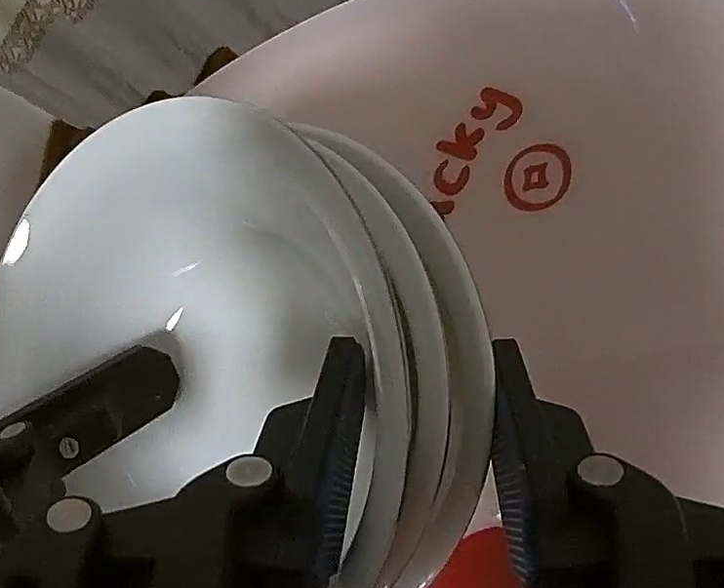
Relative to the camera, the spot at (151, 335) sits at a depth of 6.7 inches.
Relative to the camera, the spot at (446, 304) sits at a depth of 4.3 inches.
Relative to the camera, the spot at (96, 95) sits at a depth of 43.0 inches.
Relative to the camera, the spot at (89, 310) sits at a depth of 6.3 inches.
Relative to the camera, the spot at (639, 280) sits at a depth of 5.4 inches.
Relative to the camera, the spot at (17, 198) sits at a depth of 48.2 inches.
